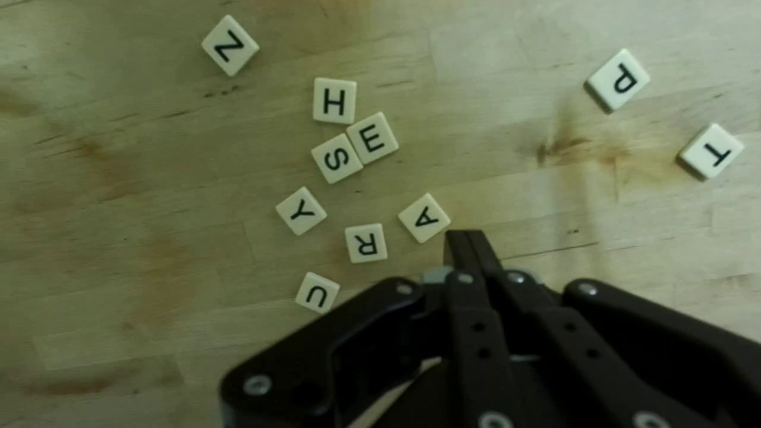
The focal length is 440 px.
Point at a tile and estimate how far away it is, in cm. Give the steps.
Pixel: (230, 46)
Opposite edges: (214, 60), (244, 30)
Apparent size = sqrt((244 - 214)**2 + (60 - 30)**2) = 42 px
Real size ~ 1.9 cm
Distance from the camera = focal length * real size / apparent size = 440 * 1.9 / 42 = 19.9 cm
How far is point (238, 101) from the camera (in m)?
0.202
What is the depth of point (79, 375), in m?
0.259
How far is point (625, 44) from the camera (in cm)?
18.4
